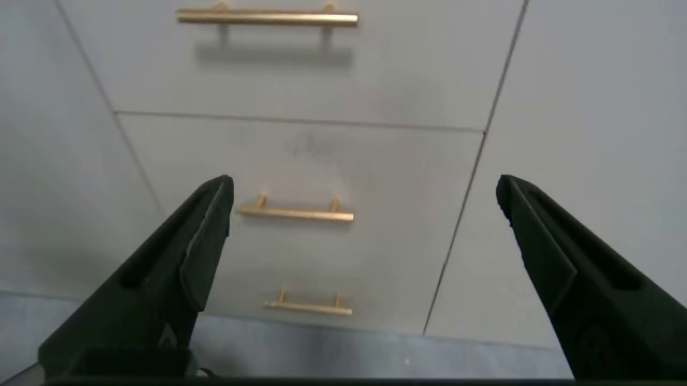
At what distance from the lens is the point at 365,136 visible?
37.2cm

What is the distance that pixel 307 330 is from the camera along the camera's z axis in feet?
2.532

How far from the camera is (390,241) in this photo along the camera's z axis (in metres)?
0.493

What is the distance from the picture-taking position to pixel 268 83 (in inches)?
13.21

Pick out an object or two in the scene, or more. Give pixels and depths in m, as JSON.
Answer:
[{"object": "bottom drawer handle", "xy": [307, 307], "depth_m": 0.594}]

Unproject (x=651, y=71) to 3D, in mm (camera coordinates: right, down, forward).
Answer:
(263, -103, 302)

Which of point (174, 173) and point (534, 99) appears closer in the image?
point (534, 99)

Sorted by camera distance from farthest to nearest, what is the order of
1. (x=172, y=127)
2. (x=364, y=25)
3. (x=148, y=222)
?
(x=148, y=222), (x=172, y=127), (x=364, y=25)

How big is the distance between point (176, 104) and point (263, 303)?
0.416 m

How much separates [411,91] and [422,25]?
2.38 inches

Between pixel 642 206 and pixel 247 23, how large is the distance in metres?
0.471

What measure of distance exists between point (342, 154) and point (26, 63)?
31.8 cm

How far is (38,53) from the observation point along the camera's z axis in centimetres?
32.9

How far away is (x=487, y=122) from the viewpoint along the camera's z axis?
0.349 metres

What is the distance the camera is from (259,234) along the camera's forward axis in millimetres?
500

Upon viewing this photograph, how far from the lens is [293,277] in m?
0.575

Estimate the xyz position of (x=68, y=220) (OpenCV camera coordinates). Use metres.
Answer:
(-0.403, 0.042, 0.517)

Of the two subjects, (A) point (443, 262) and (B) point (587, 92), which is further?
(A) point (443, 262)
